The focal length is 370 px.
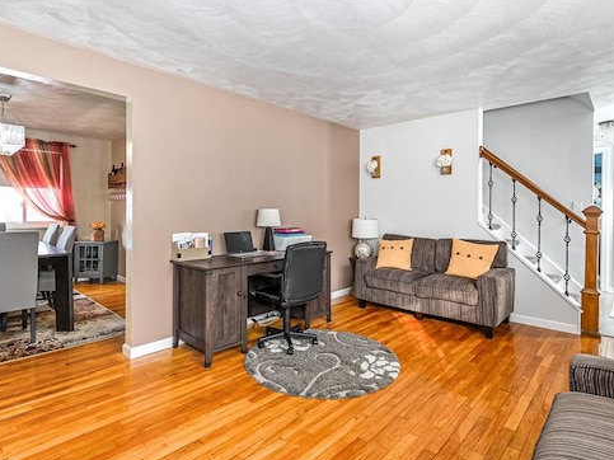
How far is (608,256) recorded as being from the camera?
587 cm

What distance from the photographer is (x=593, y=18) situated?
7.93 feet

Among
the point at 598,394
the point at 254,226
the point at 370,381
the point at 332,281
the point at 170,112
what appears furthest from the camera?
the point at 332,281

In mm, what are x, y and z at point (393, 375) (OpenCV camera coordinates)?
(644, 1092, 2814)

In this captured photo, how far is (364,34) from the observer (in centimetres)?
260

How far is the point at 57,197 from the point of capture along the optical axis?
6.03m

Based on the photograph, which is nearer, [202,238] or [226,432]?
[226,432]

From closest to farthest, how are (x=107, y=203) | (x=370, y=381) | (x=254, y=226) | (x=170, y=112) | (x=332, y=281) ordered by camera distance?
1. (x=370, y=381)
2. (x=170, y=112)
3. (x=254, y=226)
4. (x=332, y=281)
5. (x=107, y=203)

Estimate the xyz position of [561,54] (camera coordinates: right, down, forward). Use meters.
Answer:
(1.96, -1.36, 2.94)

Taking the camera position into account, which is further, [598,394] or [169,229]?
[169,229]

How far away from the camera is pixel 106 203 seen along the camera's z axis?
665 cm

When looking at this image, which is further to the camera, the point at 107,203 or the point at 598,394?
the point at 107,203

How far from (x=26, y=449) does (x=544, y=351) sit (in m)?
3.85

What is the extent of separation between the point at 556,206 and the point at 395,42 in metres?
2.71

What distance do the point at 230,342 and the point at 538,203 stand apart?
162 inches

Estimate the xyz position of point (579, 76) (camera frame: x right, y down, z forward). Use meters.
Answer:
(2.47, -1.39, 3.46)

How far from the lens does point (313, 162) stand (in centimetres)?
486

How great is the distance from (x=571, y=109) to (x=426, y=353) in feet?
12.0

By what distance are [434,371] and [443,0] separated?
254 cm

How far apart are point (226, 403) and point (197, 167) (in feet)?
7.10

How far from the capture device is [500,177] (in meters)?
5.11

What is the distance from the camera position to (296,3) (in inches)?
86.6

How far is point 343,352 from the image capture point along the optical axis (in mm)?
3237
